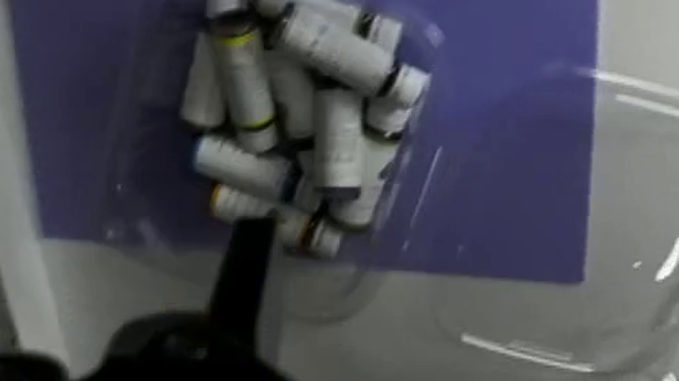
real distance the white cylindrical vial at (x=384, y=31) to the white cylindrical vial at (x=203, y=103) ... 108 mm
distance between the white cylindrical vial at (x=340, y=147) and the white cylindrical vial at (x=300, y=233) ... 67 mm
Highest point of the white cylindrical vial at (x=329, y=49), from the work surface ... 52 mm
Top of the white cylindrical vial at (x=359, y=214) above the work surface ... 30 mm
